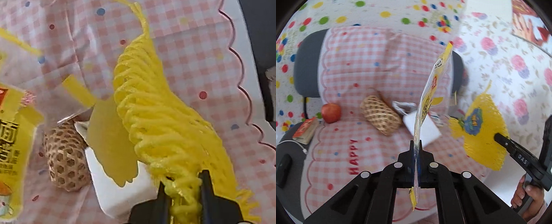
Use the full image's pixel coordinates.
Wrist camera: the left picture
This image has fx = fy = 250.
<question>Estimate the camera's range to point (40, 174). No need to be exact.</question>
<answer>45 centimeters</answer>
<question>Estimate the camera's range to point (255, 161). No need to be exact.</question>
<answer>33 centimeters</answer>
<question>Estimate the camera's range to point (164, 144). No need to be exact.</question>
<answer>11 centimeters</answer>
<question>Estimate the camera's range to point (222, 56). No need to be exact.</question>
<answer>42 centimeters</answer>
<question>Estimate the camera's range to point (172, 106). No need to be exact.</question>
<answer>13 centimeters</answer>
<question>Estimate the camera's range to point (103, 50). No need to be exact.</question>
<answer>43 centimeters</answer>
